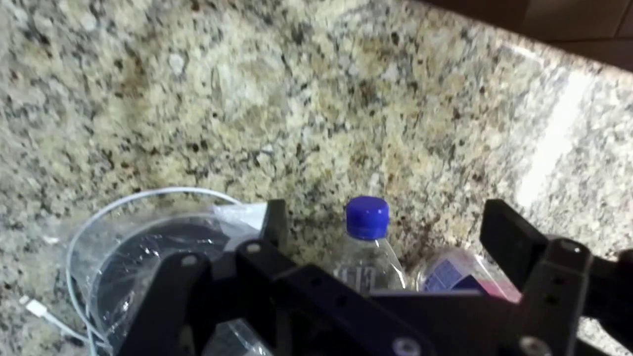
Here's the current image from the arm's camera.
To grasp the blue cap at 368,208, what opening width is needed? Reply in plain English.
The blue cap at 368,208 is approximately 29 millimeters in width.
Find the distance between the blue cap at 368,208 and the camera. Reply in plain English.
Looking through the camera, the blue cap at 368,208 is about 247 millimeters away.
